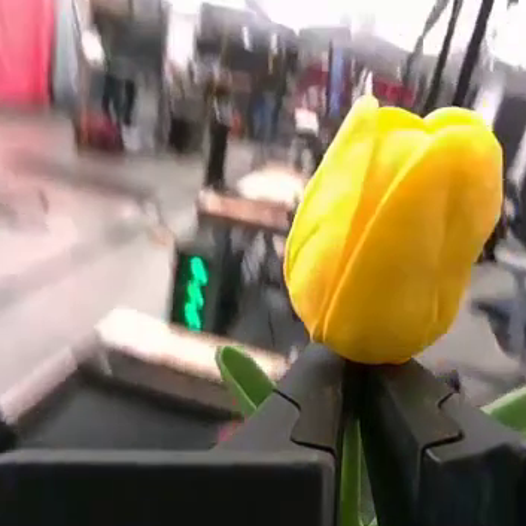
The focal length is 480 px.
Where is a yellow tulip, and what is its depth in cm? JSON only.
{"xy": [398, 210], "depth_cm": 8.3}
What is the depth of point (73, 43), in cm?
501.3
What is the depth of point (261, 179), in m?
2.090
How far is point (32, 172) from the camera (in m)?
4.289
